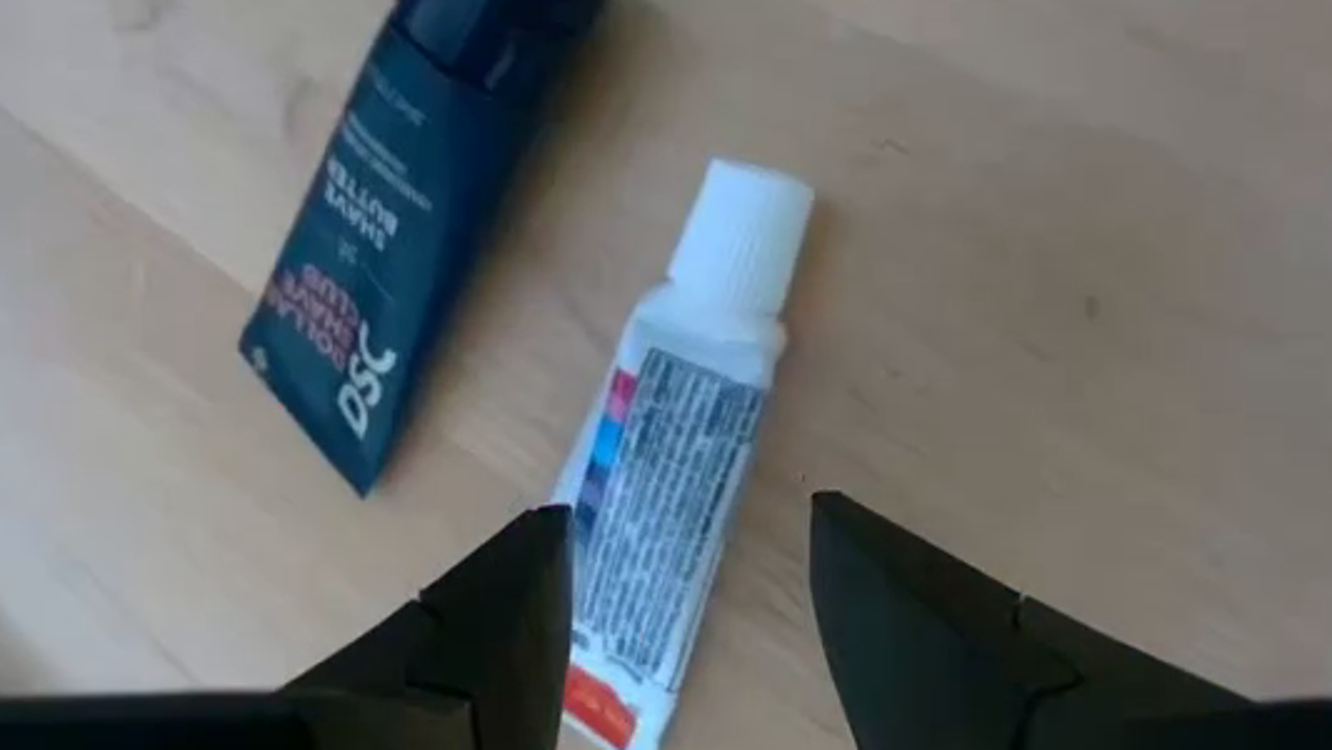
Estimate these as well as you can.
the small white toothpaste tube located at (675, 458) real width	2.6 cm.
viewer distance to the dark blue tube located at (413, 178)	12.9 cm.
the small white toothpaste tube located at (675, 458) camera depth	11.9 cm.
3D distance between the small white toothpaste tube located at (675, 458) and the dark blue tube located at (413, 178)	6.1 cm.
